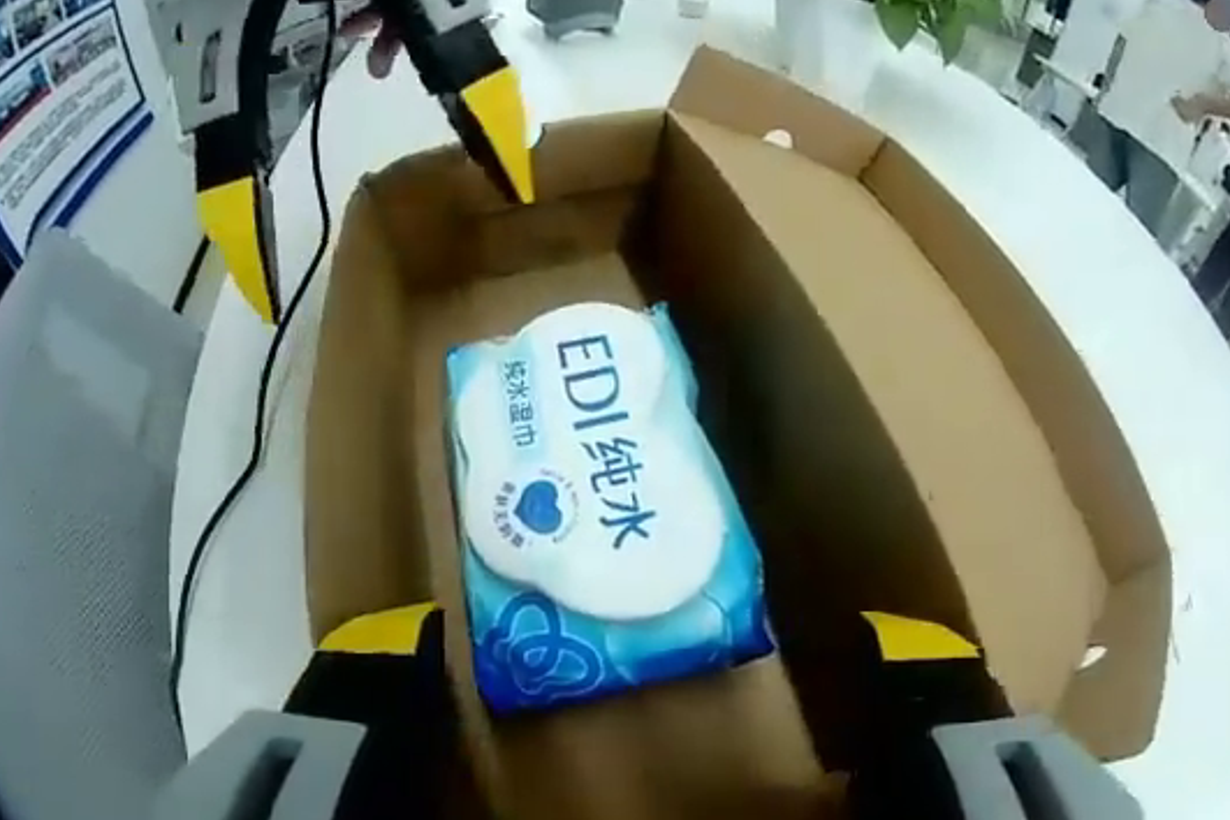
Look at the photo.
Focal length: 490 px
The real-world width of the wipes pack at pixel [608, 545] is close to 0.079 m.
